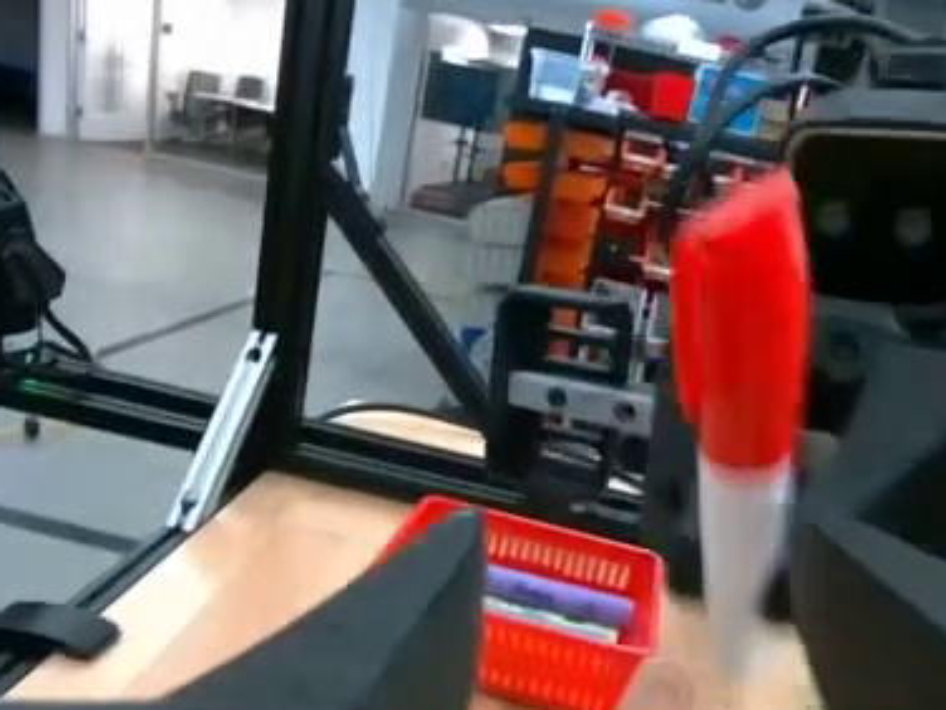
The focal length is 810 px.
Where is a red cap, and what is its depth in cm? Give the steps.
Position in the image: (745, 371)
Edges: (673, 318), (808, 318)
Size in the image = 808 - 673 = 135 px
Real size ≈ 1.8 cm
Distance from the camera = focal length · real size / size in the image = 810 · 1.8 / 135 = 10.8 cm
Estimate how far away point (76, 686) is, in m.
0.375
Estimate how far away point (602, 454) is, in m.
0.229
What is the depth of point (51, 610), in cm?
40.7
